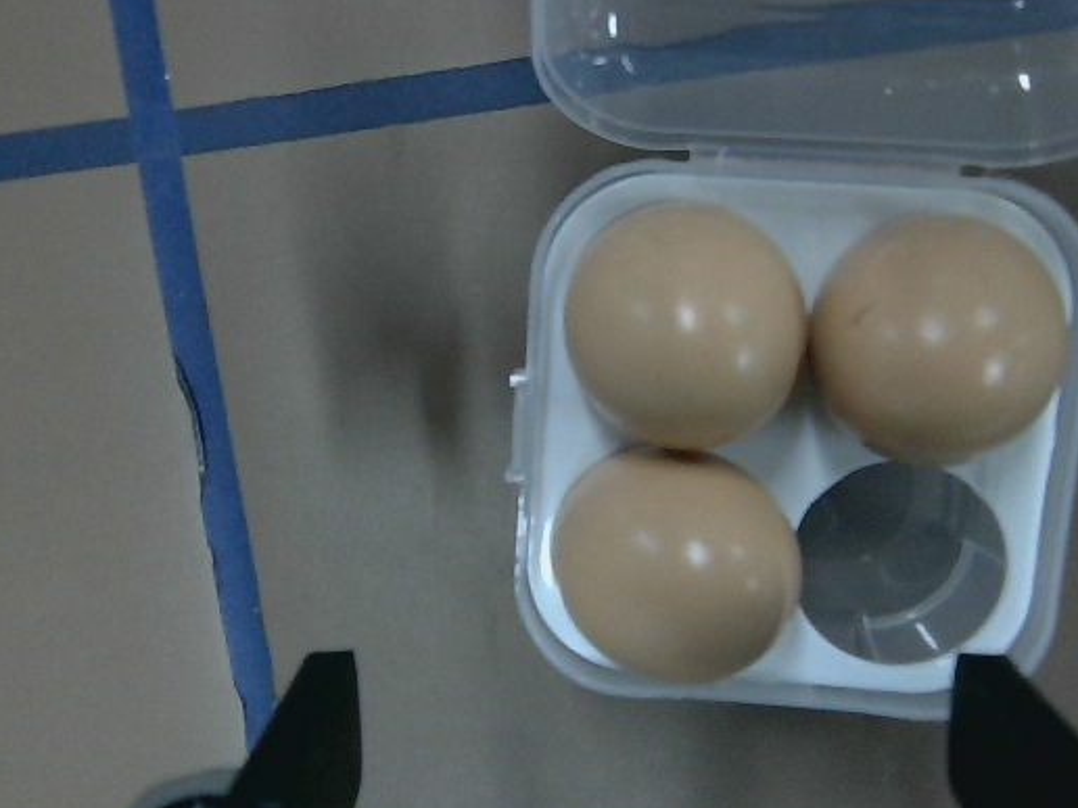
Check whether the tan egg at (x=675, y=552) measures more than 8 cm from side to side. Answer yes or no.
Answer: no
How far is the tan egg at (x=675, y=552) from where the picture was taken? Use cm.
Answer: approx. 16.3 cm
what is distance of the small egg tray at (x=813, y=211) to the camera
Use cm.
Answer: approx. 17.5 cm
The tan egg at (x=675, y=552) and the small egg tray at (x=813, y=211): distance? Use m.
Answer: approx. 0.066 m
